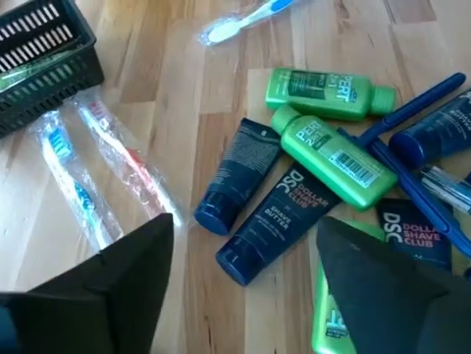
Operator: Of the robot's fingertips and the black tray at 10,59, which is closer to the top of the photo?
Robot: the black tray at 10,59
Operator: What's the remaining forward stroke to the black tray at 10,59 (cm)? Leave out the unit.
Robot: 27.4
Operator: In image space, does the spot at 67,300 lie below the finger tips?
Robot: yes
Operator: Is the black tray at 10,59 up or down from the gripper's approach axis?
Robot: up
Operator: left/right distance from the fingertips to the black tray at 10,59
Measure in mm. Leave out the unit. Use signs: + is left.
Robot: 240
